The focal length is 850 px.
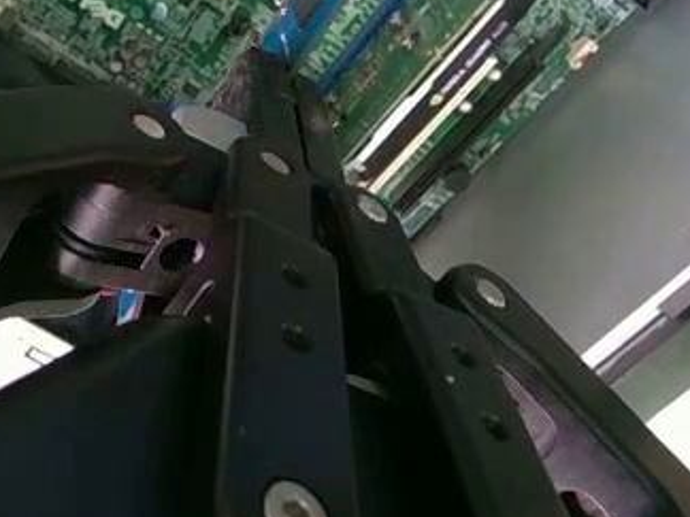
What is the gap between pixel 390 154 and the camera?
30.1 centimetres

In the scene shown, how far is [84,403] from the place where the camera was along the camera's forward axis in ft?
0.240

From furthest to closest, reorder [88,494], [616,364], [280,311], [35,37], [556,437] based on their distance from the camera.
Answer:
[35,37], [616,364], [556,437], [280,311], [88,494]

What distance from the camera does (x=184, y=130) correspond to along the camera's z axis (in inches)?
4.66

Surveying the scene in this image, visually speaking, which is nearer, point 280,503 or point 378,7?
point 280,503

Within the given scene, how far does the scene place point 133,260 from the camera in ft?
0.365

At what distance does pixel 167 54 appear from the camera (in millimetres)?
344

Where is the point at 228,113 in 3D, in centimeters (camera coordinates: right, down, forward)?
(-2.1, -2.6, 15.0)

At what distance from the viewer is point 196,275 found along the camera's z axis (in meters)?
0.105

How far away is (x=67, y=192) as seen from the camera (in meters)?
0.102

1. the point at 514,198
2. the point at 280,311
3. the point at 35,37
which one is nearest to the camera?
the point at 280,311

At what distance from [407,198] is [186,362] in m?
0.313

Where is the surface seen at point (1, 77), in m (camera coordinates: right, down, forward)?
(-0.116, -0.061, 0.269)

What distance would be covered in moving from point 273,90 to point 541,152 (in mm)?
232

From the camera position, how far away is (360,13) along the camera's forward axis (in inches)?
13.49

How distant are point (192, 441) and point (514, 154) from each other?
0.319 meters

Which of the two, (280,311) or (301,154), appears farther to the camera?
(301,154)

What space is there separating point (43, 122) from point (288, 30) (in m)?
0.078

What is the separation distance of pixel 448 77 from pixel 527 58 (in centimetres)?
8.4

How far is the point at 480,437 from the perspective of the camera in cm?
8.8

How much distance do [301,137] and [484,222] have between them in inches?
9.29

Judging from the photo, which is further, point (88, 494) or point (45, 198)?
point (45, 198)

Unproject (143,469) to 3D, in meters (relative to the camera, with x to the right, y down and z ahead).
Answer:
(-0.017, 0.018, 0.071)
